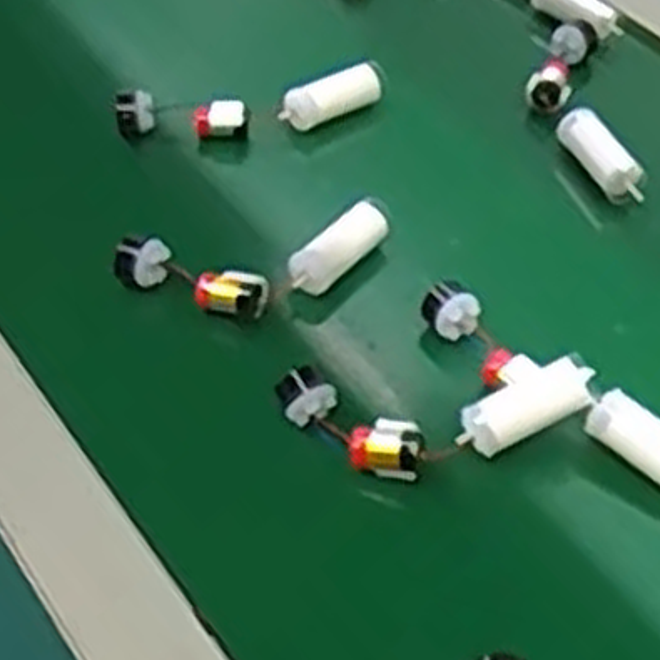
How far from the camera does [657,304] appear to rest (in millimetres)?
578

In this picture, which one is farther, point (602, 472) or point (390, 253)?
point (390, 253)

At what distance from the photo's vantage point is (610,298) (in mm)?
579

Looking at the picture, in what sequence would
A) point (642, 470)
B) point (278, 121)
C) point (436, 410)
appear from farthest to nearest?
point (278, 121) > point (436, 410) > point (642, 470)

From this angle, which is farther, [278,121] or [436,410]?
[278,121]

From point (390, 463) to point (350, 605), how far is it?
4.35 inches

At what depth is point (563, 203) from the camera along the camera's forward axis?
0.631 metres

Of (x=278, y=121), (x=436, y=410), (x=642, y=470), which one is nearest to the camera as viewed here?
(x=642, y=470)

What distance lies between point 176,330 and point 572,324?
17.6cm

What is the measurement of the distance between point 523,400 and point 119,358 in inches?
7.82

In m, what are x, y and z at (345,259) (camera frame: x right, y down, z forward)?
(0.007, -0.032, 0.570)

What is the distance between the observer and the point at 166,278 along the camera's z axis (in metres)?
0.573

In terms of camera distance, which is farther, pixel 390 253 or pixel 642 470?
pixel 390 253

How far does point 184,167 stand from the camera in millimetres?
648

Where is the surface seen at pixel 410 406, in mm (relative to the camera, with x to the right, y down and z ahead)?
(34, 32, 545)

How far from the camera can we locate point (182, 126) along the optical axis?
2.134 feet

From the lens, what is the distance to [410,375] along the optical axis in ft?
1.806

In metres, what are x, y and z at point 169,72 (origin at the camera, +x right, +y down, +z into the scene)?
(-0.135, -0.217, 1.065)

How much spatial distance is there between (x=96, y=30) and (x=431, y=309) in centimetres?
55.6

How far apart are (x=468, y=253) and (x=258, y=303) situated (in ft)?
0.357

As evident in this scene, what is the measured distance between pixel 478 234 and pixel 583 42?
152 mm

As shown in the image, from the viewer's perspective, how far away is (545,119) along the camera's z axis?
0.665 metres

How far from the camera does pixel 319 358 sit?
55.5cm
